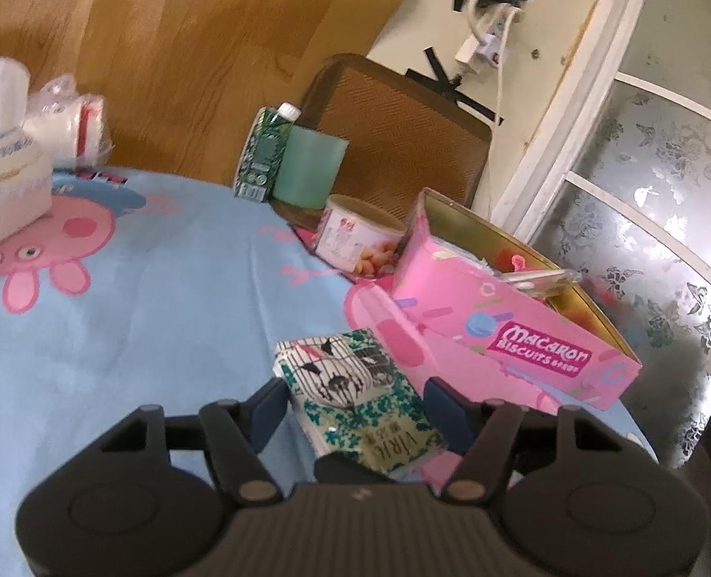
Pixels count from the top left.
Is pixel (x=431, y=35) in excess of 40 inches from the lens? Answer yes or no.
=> No
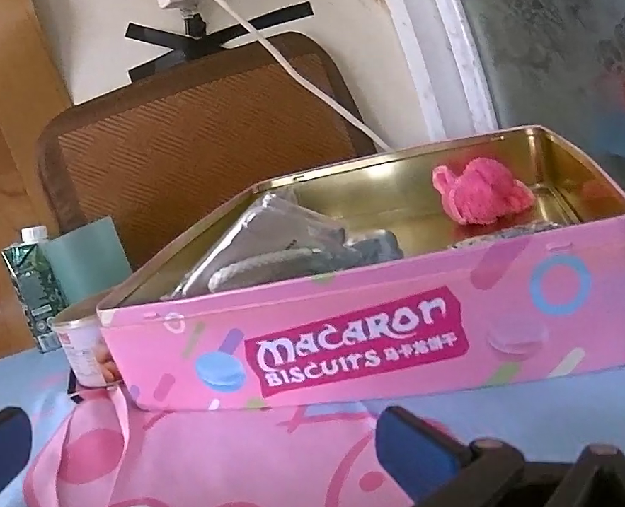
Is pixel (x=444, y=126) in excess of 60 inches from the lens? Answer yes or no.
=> No
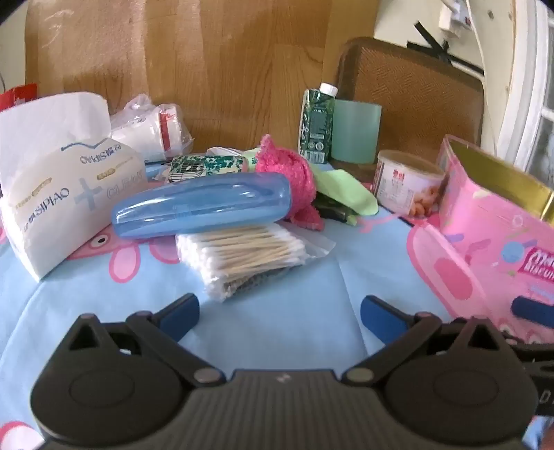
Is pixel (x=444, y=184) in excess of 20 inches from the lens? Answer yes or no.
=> No
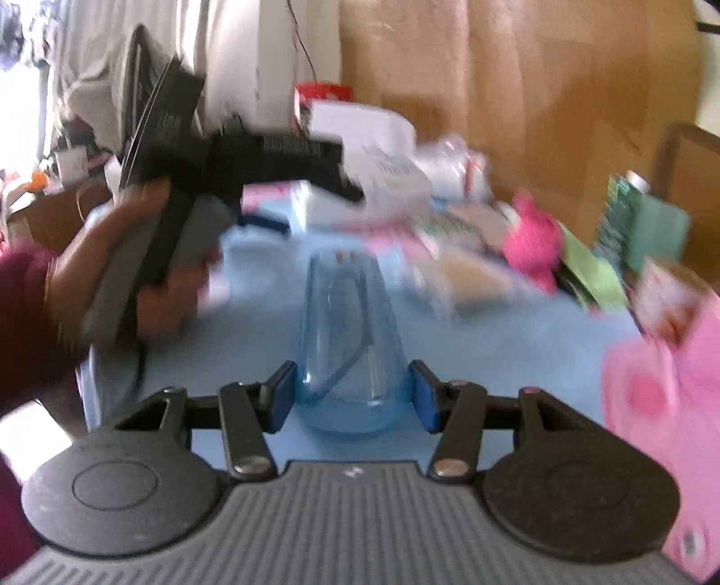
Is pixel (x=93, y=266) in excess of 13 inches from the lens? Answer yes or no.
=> No
